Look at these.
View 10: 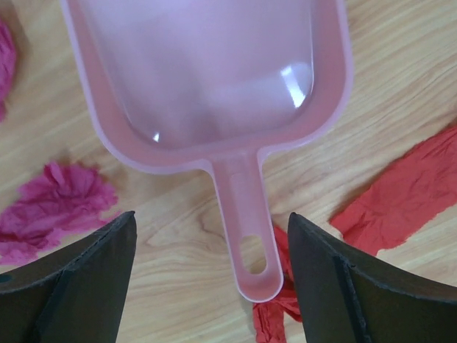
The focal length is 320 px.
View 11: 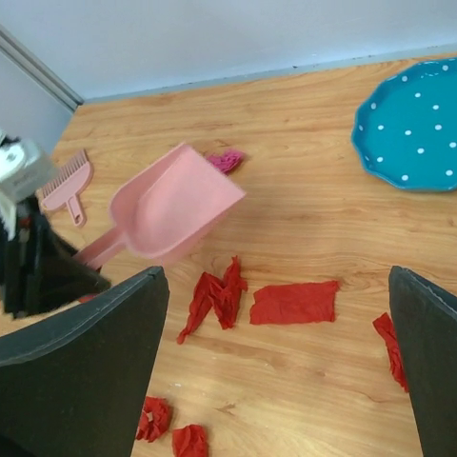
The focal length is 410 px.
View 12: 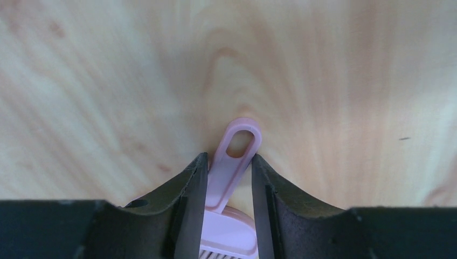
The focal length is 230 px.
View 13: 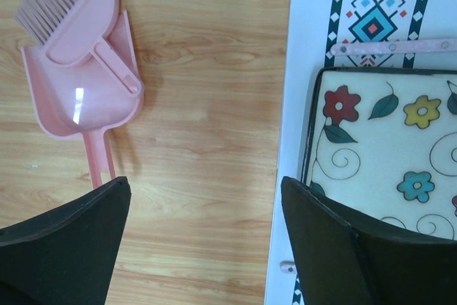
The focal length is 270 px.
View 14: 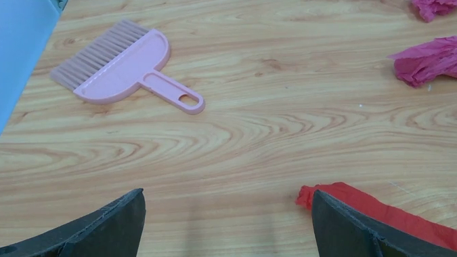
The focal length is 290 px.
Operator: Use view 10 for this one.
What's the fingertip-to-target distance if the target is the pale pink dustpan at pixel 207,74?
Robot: approx. 87 millimeters
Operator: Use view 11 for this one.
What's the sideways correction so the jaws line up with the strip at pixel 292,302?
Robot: right 21 millimeters
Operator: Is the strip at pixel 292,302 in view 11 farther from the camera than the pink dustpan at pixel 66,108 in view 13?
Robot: yes
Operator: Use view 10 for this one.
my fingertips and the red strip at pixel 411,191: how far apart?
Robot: approx. 138 millimeters
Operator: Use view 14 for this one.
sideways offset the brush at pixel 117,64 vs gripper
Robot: left 125 millimeters
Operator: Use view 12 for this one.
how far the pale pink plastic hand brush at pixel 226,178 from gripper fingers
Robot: approx. 15 millimeters
